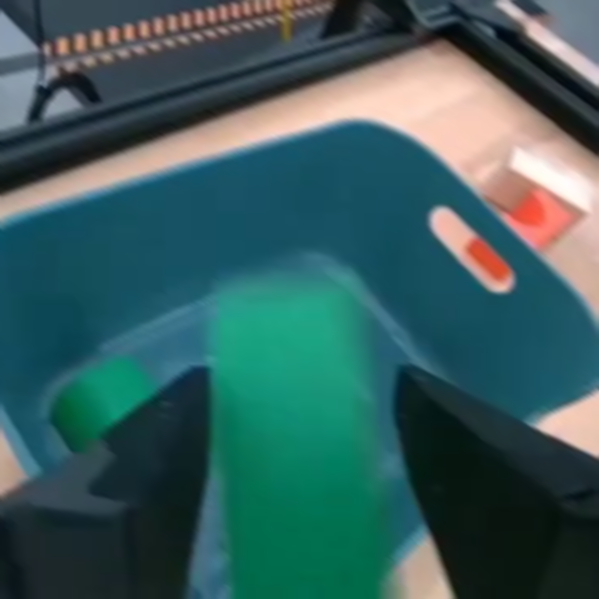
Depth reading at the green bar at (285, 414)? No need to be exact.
around 0.10 m
